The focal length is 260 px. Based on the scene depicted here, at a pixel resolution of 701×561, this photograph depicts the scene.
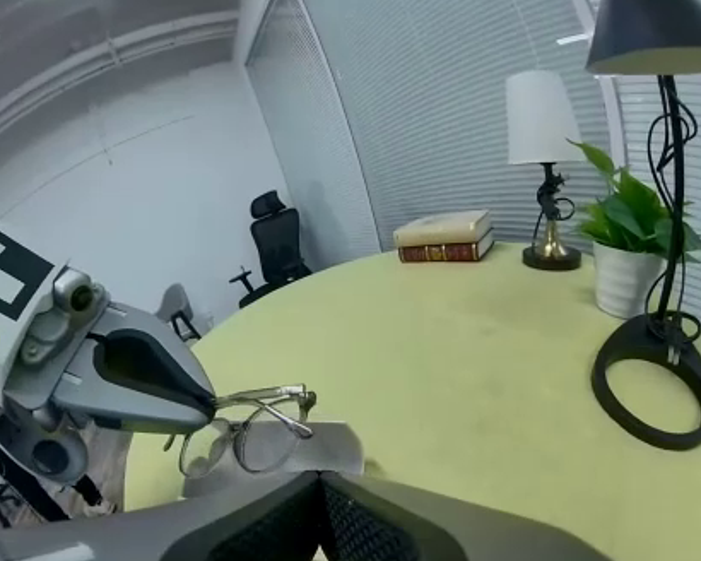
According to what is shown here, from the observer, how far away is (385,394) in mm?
271

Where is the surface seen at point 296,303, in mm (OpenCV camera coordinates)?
(-140, 58, 662)

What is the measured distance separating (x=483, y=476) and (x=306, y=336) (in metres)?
0.367

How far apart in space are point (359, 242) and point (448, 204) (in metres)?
0.753

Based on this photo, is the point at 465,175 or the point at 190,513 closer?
the point at 190,513

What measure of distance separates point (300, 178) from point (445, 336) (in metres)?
2.028

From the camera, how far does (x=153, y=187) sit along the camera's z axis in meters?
1.922

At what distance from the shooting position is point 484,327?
351mm

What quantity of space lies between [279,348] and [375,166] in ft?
3.698

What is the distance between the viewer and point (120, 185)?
5.859 feet

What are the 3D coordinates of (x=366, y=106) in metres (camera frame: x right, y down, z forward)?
(0.089, -0.822, 1.163)

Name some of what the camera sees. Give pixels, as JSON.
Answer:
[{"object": "glasses case", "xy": [334, 447]}]

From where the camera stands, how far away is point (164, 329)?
16.8 centimetres

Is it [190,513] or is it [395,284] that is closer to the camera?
[190,513]

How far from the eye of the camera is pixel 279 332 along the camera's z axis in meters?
0.511

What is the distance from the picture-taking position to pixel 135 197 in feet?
6.103

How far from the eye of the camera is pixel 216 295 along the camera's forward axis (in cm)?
225.0

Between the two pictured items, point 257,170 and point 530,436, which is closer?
point 530,436
